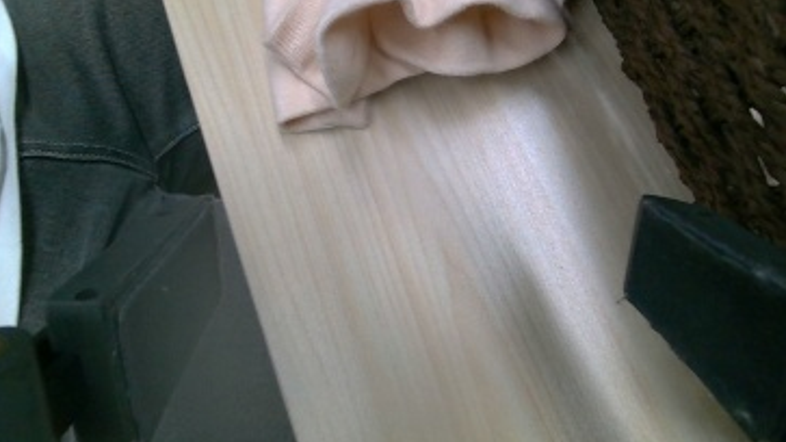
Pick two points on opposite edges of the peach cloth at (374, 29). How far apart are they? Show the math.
True span ≈ 10.8 cm
Edge pixels: (267, 29), (564, 29)
Span in pixels = 564 - 267 = 297 px
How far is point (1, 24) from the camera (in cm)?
29.5
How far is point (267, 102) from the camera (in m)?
0.19
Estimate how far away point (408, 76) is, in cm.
17.8
